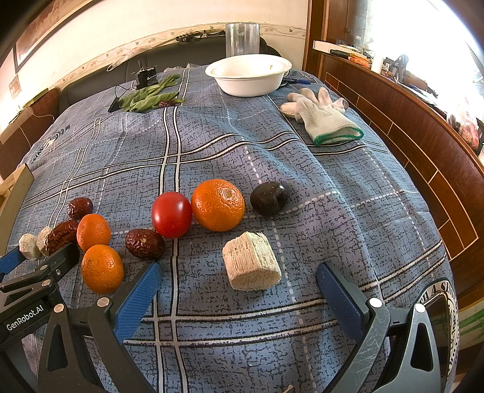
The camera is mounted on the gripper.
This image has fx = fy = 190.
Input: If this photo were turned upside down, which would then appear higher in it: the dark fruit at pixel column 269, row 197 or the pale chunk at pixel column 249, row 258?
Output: The pale chunk
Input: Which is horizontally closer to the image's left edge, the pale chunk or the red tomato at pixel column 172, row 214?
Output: The red tomato
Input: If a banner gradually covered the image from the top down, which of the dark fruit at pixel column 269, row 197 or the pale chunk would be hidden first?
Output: The dark fruit
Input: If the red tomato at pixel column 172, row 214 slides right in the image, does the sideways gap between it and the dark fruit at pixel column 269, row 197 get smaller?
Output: Yes
